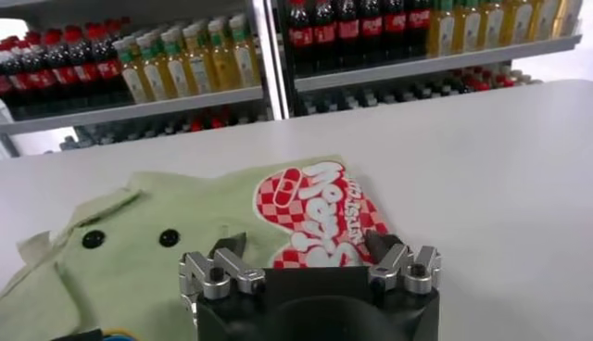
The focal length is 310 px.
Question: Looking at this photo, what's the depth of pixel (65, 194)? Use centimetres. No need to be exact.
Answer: Estimated at 37 cm.

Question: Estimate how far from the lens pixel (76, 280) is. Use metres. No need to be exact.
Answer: About 0.24 m.

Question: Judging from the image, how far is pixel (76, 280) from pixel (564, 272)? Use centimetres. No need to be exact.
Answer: It's about 35 cm.

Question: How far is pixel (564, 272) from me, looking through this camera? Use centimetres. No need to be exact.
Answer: Depth: 19 cm.

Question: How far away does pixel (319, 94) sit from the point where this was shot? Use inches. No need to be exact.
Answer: About 49 in from the camera.

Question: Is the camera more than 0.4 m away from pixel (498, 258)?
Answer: Nope.

